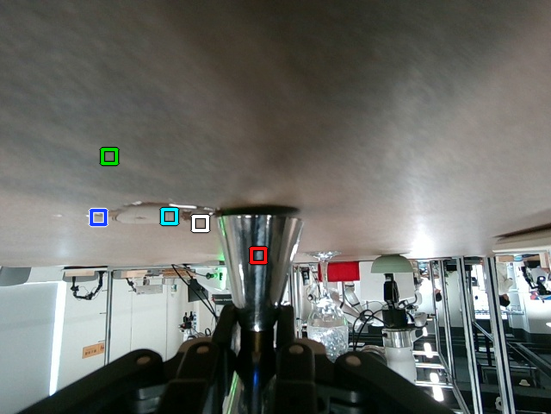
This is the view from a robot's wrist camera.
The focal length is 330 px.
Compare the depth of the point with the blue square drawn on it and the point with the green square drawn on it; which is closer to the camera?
The point with the green square drawn on it.

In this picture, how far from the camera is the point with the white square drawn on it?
170 millimeters.

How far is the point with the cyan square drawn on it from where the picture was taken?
145 millimeters.

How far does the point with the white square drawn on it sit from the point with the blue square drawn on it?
46 millimeters.

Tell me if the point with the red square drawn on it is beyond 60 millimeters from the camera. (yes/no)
Yes.

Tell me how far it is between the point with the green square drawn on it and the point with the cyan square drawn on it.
74 millimeters.

